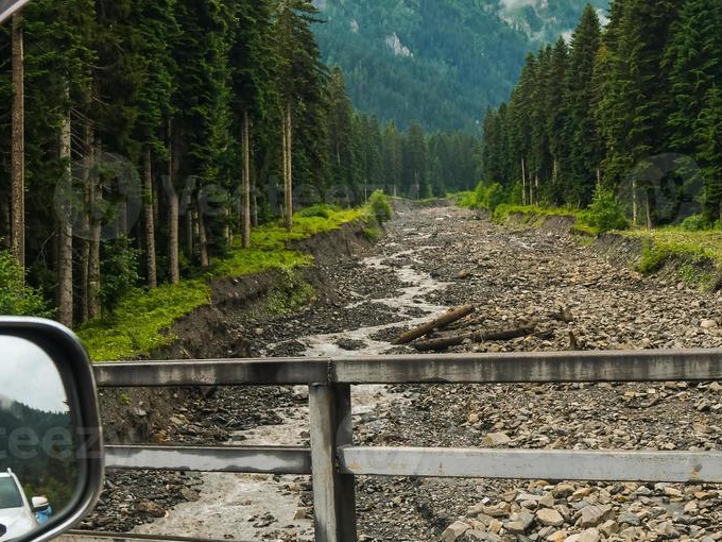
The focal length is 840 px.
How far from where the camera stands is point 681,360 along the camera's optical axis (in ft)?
7.34

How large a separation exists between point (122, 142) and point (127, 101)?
1.34 m

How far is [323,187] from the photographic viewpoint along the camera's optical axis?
71.1m

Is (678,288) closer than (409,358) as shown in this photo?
No

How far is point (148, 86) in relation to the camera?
26872 mm

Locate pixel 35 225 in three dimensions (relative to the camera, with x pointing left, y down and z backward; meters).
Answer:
(7.81, -1.14, -21.39)

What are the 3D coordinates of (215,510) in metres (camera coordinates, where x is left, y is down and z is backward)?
(1.92, 3.22, -11.80)

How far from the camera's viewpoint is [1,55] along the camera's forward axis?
15152 mm

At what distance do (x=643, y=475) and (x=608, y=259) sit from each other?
42.1m

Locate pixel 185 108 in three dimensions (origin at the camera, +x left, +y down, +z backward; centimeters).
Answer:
(619, -584, -3069)

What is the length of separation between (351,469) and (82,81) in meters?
18.2

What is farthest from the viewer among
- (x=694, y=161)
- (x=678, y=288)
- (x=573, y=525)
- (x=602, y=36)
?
(x=602, y=36)

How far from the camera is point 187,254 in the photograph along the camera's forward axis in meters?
34.5

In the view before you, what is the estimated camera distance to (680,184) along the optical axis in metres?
48.3

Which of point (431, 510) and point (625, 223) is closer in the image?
point (431, 510)

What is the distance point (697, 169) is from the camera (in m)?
46.5

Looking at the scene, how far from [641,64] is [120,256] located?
37.3m

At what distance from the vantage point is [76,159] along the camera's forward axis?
912 inches

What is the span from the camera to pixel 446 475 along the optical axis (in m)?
2.45

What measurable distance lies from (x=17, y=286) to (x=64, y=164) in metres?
4.90

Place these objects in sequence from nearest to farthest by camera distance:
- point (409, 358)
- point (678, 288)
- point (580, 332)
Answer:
point (409, 358) < point (580, 332) < point (678, 288)

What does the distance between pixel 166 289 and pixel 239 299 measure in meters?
2.64

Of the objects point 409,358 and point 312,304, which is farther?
point 312,304
